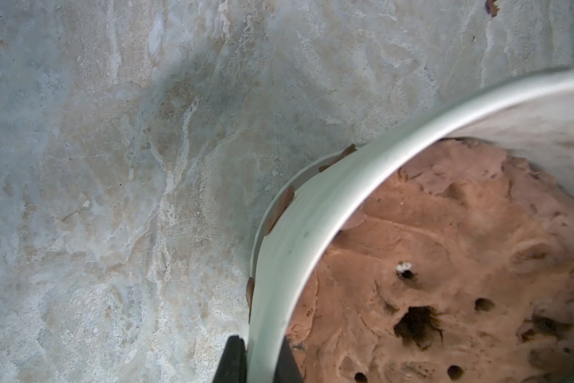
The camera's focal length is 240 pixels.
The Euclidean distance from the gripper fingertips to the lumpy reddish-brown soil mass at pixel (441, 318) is 9 cm.
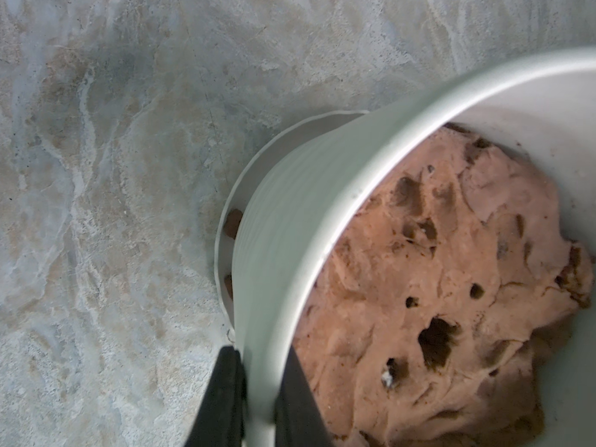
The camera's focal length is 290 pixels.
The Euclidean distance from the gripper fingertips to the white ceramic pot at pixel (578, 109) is 12 cm.
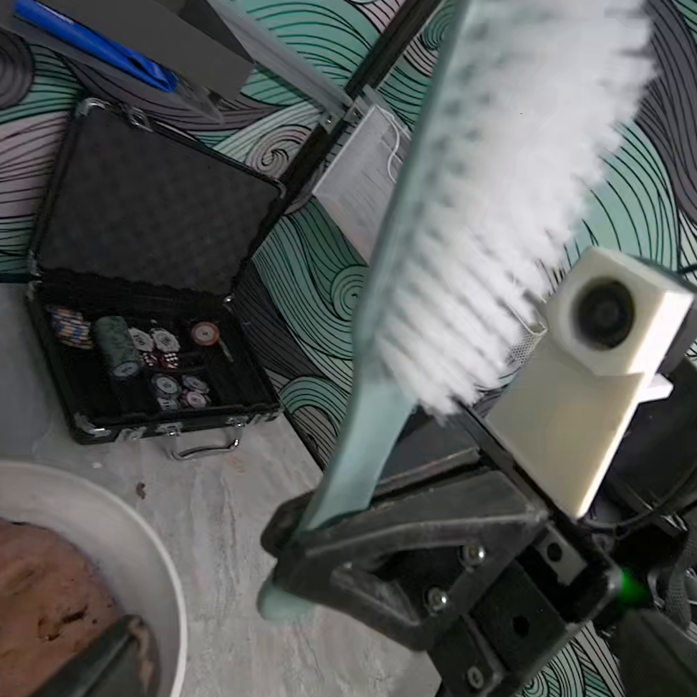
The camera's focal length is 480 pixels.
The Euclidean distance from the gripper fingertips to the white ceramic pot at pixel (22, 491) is 33 cm.
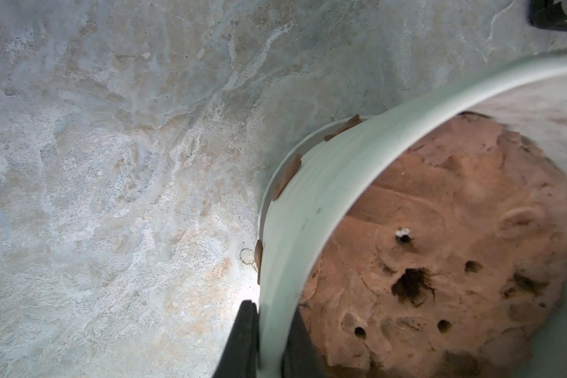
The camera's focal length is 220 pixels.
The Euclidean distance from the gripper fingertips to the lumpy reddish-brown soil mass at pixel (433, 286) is 9 cm.
